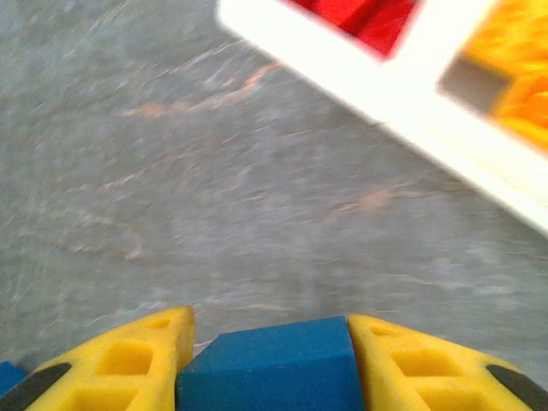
**What distance separates the blue brick near x=266, y=372 from the camera?**
Close to 66 millimetres.

**How far away does pixel x=353, y=275 sit from the point where this was shot?**
It's about 195 millimetres away.

**Any idea how far the blue brick near x=266, y=372 is from pixel x=491, y=175?**
Straight line: 146 millimetres.

**what depth is pixel x=247, y=101 at**
About 226 millimetres.

**What's the z-distance of pixel x=336, y=246 from the camera?**
199 millimetres.

